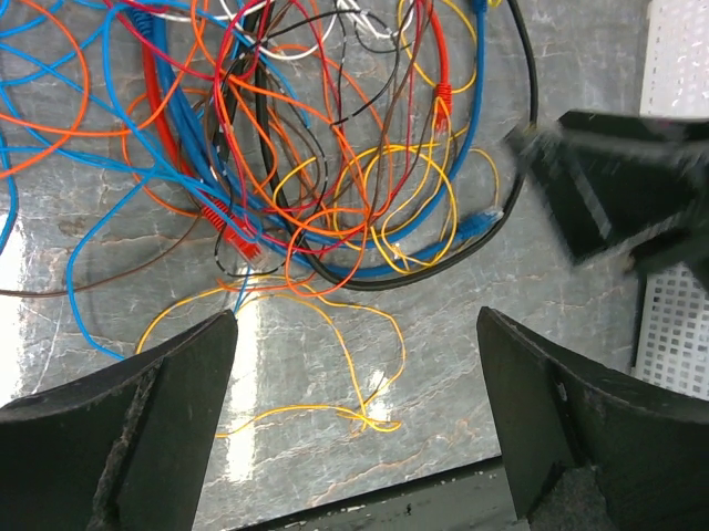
Comparing pixel <614, 287> and pixel <464, 101>, the smaller distance from the camera belongs to pixel <464, 101>.
Pixel <250, 37> has a depth from the camera of 24 centimeters.
Between pixel <24, 81> and pixel <373, 422>, the distance is 29 centimeters.
Pixel <281, 154> is at a depth of 27 centimeters.
